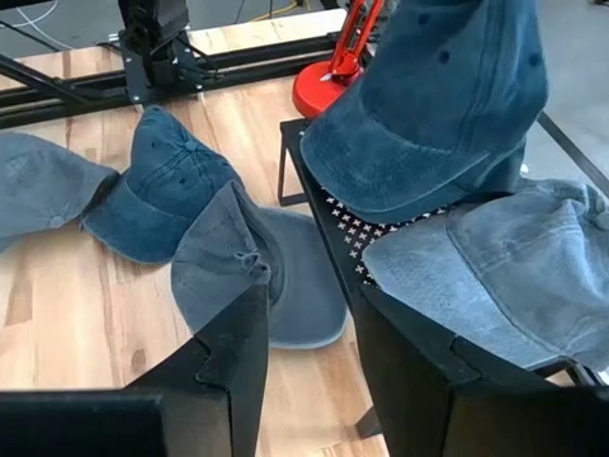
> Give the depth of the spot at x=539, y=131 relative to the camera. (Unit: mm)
About 2017 millimeters.
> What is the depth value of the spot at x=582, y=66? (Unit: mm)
About 2323 millimeters.
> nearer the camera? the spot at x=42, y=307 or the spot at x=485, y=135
The spot at x=485, y=135.
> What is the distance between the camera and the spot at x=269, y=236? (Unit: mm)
About 501 millimeters.
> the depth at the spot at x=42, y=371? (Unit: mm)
About 447 millimeters.
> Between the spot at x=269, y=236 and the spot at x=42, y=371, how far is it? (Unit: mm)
About 302 millimeters.
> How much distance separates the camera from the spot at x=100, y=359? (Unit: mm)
About 460 millimeters.
